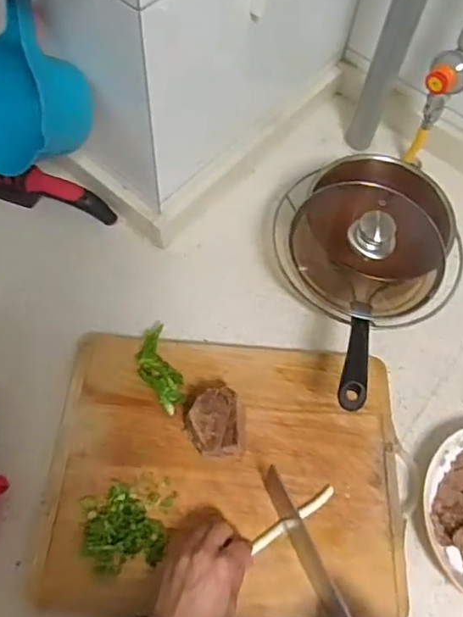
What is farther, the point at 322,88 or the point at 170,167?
the point at 322,88

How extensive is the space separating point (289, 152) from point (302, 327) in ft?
0.997

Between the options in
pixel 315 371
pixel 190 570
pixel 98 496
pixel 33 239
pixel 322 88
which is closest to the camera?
pixel 190 570

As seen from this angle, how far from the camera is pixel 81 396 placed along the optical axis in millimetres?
689

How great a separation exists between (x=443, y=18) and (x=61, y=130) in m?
0.545

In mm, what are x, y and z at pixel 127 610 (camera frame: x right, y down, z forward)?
(-106, 305, 610)

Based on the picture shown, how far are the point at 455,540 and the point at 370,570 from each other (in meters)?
0.103

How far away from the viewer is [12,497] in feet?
2.160

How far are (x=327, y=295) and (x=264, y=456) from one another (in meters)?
0.213

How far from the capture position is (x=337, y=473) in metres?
0.673

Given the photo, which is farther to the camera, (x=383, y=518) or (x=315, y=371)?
(x=315, y=371)

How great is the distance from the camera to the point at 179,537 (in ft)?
2.078

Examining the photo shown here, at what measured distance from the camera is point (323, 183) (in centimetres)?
73.0

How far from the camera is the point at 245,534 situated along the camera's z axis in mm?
634

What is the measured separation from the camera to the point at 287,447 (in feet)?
2.240

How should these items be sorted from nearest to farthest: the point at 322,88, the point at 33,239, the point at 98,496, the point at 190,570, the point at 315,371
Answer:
1. the point at 190,570
2. the point at 98,496
3. the point at 315,371
4. the point at 33,239
5. the point at 322,88

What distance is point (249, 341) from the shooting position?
758 millimetres

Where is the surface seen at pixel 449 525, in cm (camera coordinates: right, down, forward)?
(24.3, 23.8, 65.1)

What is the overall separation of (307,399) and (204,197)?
322 mm

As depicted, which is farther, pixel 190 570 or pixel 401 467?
pixel 401 467

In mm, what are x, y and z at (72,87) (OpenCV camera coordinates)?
(-177, -248, 598)

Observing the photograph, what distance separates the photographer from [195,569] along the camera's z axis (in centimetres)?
54.3

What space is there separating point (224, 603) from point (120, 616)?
0.136m
